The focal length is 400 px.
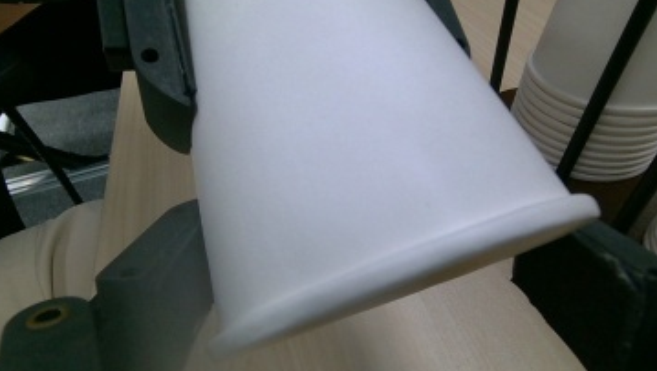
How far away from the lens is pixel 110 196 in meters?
0.239

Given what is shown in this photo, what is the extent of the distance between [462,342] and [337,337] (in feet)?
0.167

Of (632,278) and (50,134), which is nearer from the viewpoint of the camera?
(632,278)

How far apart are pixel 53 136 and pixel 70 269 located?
1245 mm

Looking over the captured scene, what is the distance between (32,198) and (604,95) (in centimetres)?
130.0

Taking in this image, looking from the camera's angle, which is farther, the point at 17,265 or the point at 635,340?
the point at 17,265

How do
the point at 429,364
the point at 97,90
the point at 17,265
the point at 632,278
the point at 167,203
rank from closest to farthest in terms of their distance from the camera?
the point at 632,278, the point at 429,364, the point at 167,203, the point at 17,265, the point at 97,90

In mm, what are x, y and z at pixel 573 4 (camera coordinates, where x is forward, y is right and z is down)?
(171, 106, -79)

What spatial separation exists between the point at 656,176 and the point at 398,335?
0.378 feet

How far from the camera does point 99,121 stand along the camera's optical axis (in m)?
1.303

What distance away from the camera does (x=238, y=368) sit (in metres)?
0.160

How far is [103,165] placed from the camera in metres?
1.138

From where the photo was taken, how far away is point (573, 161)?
187 mm

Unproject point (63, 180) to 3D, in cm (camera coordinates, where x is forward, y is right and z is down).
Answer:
(93.4, -62.2, -1.3)

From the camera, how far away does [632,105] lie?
17.0 cm

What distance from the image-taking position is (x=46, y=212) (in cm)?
104.1

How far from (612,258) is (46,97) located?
57.85 inches

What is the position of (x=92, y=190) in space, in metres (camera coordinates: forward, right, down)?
(1.077, -0.638, 0.015)

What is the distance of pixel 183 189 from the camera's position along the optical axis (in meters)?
0.238

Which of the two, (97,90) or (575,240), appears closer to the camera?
(575,240)

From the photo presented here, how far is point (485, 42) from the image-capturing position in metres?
0.336

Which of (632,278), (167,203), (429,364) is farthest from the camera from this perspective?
(167,203)

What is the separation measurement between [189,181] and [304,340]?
0.127m
